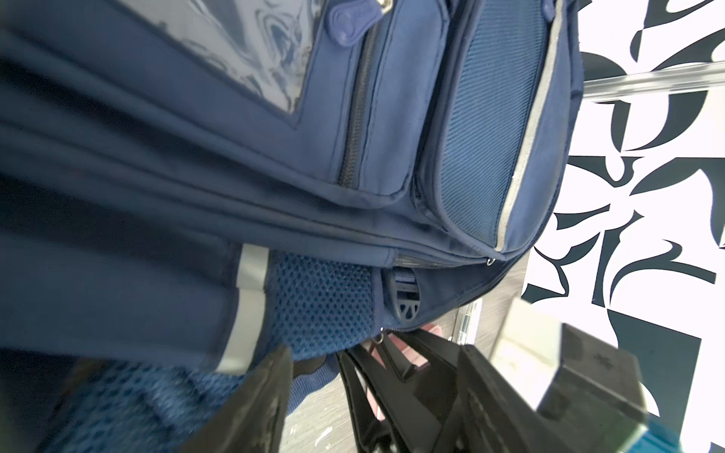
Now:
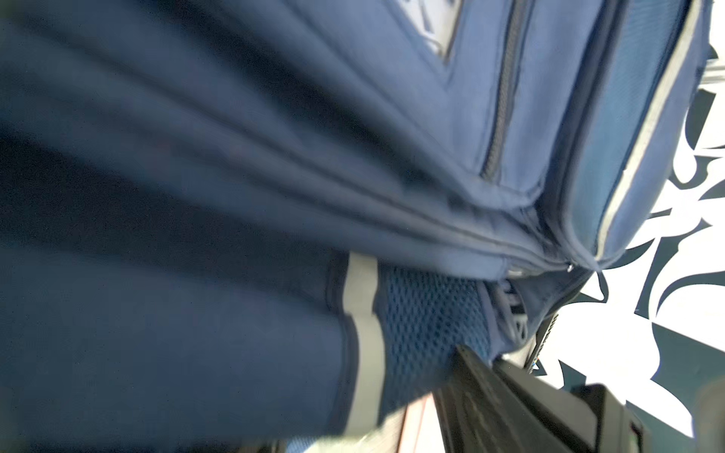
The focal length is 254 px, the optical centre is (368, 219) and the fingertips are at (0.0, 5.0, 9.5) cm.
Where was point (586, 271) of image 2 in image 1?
[503, 263]
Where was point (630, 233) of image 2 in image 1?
[534, 226]
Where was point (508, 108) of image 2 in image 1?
[362, 135]
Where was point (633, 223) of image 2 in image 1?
[535, 218]
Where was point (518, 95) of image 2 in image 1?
[371, 126]
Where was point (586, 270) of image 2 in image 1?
[500, 261]
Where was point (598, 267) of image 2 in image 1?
[503, 257]
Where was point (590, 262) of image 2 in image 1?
[490, 253]
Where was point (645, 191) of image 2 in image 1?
[539, 191]
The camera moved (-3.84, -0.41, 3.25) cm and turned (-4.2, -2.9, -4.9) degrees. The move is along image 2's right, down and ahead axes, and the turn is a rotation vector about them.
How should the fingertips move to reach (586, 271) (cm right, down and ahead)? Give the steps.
Same point in image 1: (503, 263)
Lens distortion: small
With the camera's turn undone = (503, 263) rotated by (4.2, 2.9, 4.9) degrees = (515, 257)
Shift in x = 515 - 586 = -71 px
Pixels from centre = 515 - 368 = 147 px
Depth = (focal length * move right - pixels from centre * move ahead) / shift = (254 * (-3.84) - 147 * 3.25) / (-71) = (-975.36 - 477.75) / (-71) = -1453.11 / (-71) = 20.5 cm
Right of the camera ~ 17.6 cm
Down from the camera ~ 4.0 cm
Offset = (right, down, depth) - fingertips = (17.6, 4.0, 20.5) - (0.0, 5.0, 9.5) = (17.6, -1.0, 11.0) cm
If I closed now, would that point be between the fingertips? no
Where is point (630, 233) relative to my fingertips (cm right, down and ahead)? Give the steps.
Same point in image 1: (534, 226)
Lens distortion: small
With the camera's turn undone = (534, 226) rotated by (4.2, 2.9, 4.9) degrees = (552, 223)
Shift in x = 552 - 630 = -78 px
Pixels from centre = 552 - 368 = 184 px
Depth = (focal length * move right - pixels from centre * move ahead) / shift = (254 * (-3.84) - 184 * 3.25) / (-78) = (-975.36 - 598) / (-78) = -1573.36 / (-78) = 20.2 cm
Right of the camera = (x - centre x) * depth / focal length = (630 - 368) * 20.2 / 254 = 20.8 cm
Down from the camera = (y - centre y) * depth / focal length = (233 - 219) * 20.2 / 254 = 1.1 cm
Offset = (right, down, depth) - fingertips = (20.8, 1.1, 20.2) - (0.0, 5.0, 9.5) = (20.8, -3.9, 10.7) cm
If I closed now, would that point be between the fingertips? no
